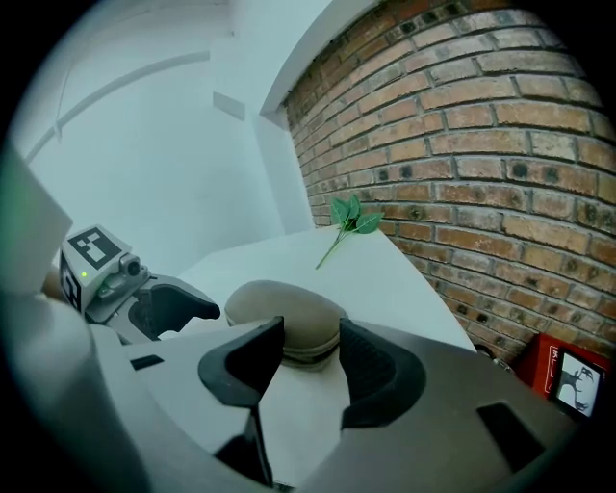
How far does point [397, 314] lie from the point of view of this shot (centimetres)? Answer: 14.9cm.
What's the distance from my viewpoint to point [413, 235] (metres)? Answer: 0.399m.
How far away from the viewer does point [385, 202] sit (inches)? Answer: 17.4in.
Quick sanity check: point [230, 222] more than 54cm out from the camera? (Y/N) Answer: Y.
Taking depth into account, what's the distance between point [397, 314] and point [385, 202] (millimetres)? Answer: 400mm.
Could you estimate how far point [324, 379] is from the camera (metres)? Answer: 0.105m.
